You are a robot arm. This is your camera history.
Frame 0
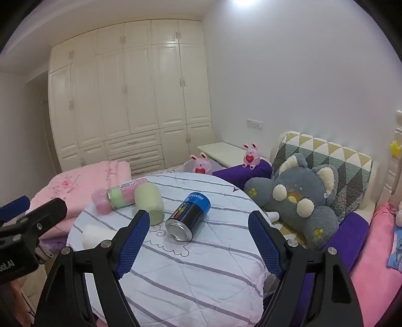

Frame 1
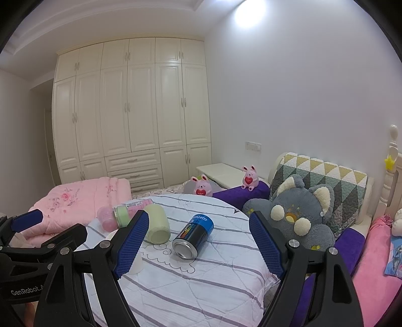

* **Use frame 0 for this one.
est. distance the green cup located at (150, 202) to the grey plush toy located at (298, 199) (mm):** 676
